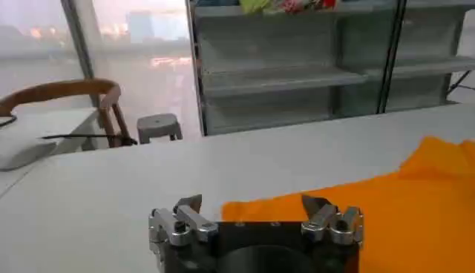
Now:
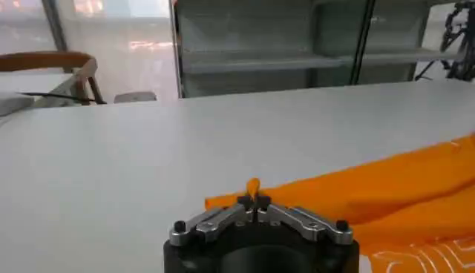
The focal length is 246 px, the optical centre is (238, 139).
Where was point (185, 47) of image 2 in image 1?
[205, 68]
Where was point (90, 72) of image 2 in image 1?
[114, 100]
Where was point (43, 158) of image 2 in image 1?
[58, 225]
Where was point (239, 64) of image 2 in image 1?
[260, 85]
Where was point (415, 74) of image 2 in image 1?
[451, 83]
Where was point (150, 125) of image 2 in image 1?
[170, 175]
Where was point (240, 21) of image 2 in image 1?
[260, 39]
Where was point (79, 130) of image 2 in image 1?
[97, 184]
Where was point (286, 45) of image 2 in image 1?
[307, 61]
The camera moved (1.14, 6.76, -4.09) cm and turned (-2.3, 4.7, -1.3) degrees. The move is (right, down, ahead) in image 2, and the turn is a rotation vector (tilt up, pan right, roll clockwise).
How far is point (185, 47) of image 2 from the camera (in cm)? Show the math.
Same point in image 1: (205, 68)
Lens distortion: small
With the camera's turn undone = (205, 68) rotated by (2.3, -4.7, 1.3) degrees = (185, 55)
Parallax in y = 55 − 47 = 8 px, too small to triangulate
Depth by eye ≈ 150.5 cm
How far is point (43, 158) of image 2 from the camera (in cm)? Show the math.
Same point in image 1: (58, 225)
Lens distortion: small
With the camera's turn undone = (58, 225) rotated by (2.3, -4.7, 1.3) degrees = (26, 215)
Parallax in y = 215 − 158 = 57 px
Pixels from centre = 215 − 139 = 76 px
Depth = (focal length × move down − pixels from centre × move ahead) ÷ parallax = (246 × 6.76 − 76 × (-4.09)) ÷ 57 = (1662.96 − (-310.84)) ÷ 57 = 1973.8 ÷ 57 = 34.6 cm
